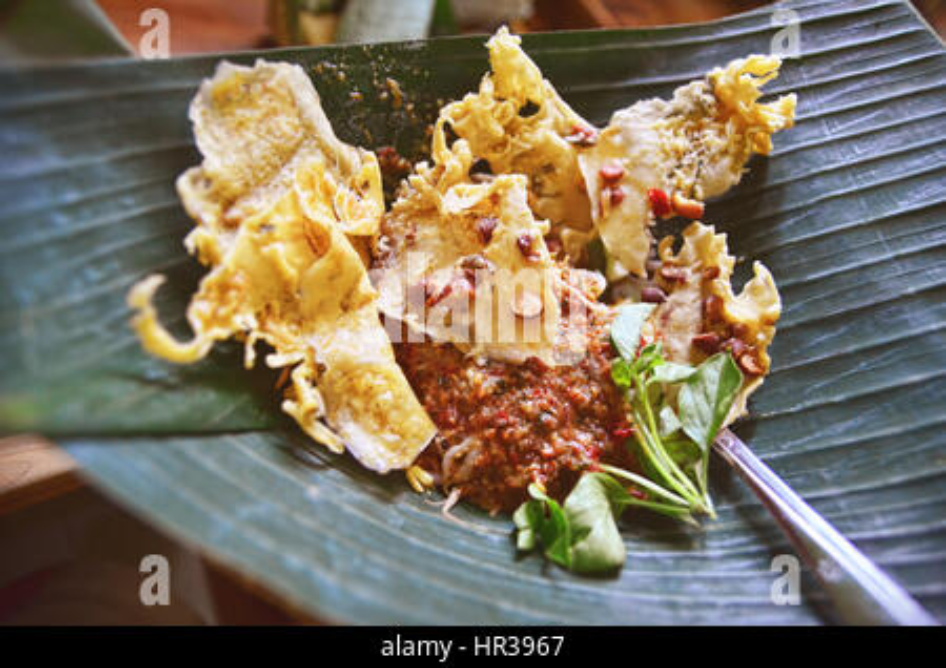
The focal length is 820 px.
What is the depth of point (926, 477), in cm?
32.6
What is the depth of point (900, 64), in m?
0.40
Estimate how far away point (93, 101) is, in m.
0.29
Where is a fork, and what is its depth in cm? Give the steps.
Position in the image: (825, 549)
Endpoints: (717, 435), (907, 624)
Apparent size = sqrt((907 - 717)^2 + (624 - 435)^2) = 268 px
Real size: about 9.9 cm
Distance from the camera = focal length * real size / apparent size = 820 * 9.9 / 268 = 30.3 cm
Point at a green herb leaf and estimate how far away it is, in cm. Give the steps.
Position in the image: (577, 526)
Endpoints: (518, 530), (614, 522)
Apparent size = sqrt((614 - 518)^2 + (530 - 522)^2) = 96 px
Real size: about 3.6 cm
Distance from the camera = focal length * real size / apparent size = 820 * 3.6 / 96 = 30.8 cm
